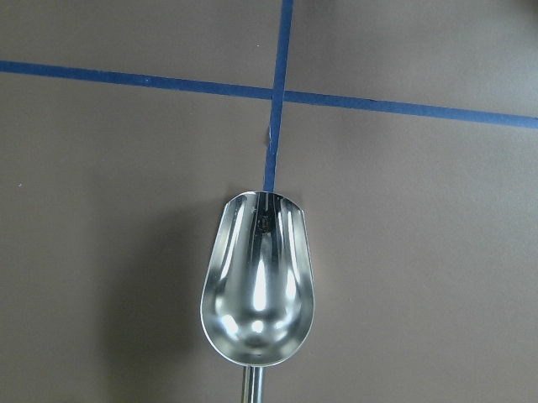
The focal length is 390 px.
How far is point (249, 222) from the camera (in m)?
0.347
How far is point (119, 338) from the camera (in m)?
0.366
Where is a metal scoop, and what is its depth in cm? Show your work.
Position in the image: (256, 306)
Edge pixels: (202, 297), (313, 297)
Span in pixels = 313 - 202 = 111 px
Actual span ≈ 9.7 cm
Depth = focal length × actual span / span in pixels = 390 × 9.7 / 111 = 34.1 cm
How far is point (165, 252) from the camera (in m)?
0.362
